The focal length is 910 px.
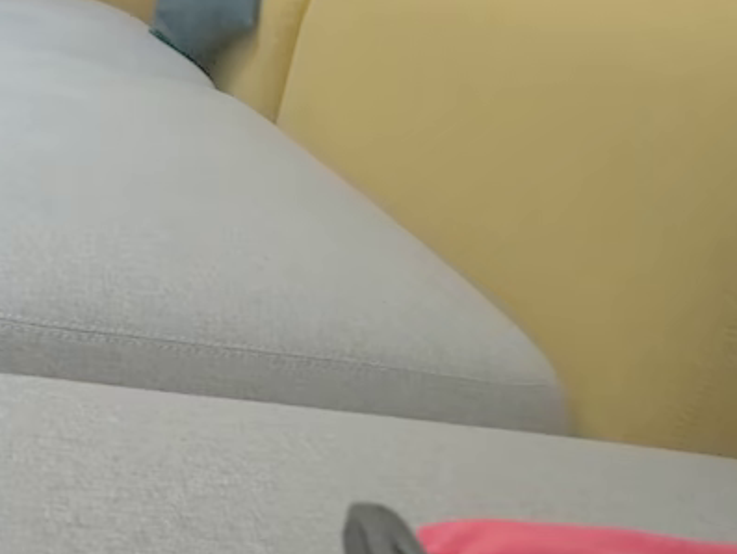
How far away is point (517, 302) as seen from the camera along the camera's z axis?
0.953 metres

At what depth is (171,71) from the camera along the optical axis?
1.707 meters

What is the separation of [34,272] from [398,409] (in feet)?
0.949

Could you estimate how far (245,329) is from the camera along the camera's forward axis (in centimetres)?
66.2

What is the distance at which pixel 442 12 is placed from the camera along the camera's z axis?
123.9 centimetres

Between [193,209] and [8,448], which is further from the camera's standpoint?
[193,209]

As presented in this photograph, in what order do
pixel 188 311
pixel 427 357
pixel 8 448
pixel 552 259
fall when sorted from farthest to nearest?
pixel 552 259 → pixel 427 357 → pixel 188 311 → pixel 8 448

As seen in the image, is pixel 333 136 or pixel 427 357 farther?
pixel 333 136

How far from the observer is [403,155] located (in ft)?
4.054

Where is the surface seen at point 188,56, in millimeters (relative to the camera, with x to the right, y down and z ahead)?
(-387, -467, 2021)

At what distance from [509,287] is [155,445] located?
0.626 m

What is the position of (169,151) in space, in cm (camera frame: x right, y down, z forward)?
(-21.2, -13.5, 99.3)

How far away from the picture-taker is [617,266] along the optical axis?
844mm

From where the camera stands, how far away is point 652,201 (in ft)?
2.726

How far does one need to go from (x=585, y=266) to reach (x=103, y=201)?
1.406ft

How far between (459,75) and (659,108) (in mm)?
347

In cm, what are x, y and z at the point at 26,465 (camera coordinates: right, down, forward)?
(-13.4, 7.3, 34.0)

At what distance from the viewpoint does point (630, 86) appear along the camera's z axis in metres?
0.891

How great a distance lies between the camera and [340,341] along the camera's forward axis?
27.37 inches

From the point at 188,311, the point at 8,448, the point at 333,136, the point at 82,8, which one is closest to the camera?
the point at 8,448

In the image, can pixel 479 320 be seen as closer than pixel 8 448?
No

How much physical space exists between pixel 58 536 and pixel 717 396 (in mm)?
597

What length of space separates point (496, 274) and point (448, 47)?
338 mm
